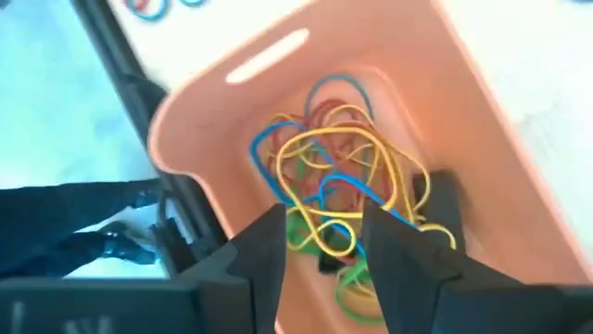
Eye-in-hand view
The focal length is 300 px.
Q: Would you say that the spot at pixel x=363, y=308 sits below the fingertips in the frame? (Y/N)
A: Y.
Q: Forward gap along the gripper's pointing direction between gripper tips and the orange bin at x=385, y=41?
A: Approx. 8.0 centimeters.
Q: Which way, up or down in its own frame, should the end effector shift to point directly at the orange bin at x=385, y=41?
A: Up.
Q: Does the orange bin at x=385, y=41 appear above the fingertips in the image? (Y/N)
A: Y.
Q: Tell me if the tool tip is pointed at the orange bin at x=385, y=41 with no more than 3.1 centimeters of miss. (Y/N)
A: N.
